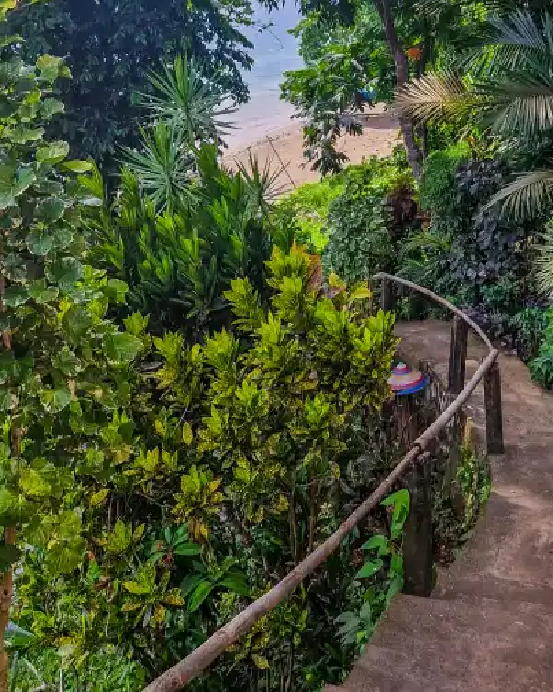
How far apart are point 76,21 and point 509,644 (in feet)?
36.7

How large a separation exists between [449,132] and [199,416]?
808 cm

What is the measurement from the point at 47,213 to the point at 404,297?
7648 mm

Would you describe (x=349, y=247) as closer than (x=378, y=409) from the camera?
No

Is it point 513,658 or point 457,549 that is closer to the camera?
point 513,658

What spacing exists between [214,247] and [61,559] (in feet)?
8.07

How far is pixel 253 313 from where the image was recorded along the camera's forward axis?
339 centimetres

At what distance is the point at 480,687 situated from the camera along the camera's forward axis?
297cm

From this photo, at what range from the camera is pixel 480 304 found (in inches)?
322

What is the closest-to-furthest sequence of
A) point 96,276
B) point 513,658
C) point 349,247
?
point 96,276 < point 513,658 < point 349,247

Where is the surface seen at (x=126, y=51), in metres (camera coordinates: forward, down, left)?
(12.04, -4.53, 2.30)

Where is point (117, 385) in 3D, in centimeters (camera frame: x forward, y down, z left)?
(188, 10, 39)

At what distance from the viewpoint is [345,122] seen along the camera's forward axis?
10.1 m

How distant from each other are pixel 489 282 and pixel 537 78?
6.96ft

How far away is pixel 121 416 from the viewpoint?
2.75 m

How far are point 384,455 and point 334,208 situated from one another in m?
5.16

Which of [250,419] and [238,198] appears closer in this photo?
[250,419]

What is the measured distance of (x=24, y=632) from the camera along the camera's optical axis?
2.99 meters

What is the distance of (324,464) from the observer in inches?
137

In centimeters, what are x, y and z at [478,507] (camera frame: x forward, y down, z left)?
(490, 105, -131)

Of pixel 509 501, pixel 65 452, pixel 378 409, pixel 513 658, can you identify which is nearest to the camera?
pixel 65 452

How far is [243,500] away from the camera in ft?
11.3

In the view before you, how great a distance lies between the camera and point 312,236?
1201 centimetres
